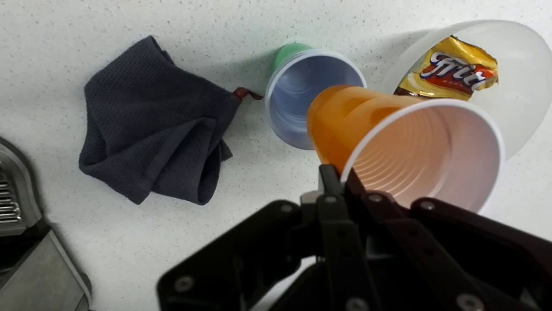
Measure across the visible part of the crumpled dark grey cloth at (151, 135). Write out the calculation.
Physical span ≈ 17.7 cm
Edge pixels: (120, 193), (186, 71)
Span in pixels = √((186 - 120)² + (193 - 71)²) = 139 px
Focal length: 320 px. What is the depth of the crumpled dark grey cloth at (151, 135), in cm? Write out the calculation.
Distance from the camera = focal length · physical span / span in pixels = 320 · 17.7 / 139 = 40.7 cm
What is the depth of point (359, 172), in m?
0.24
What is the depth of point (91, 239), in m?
0.49
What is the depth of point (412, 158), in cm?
21.5
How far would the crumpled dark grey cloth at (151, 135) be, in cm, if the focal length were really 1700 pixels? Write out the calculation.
Distance from the camera = focal length · physical span / span in pixels = 1700 · 17.7 / 139 = 216.5 cm
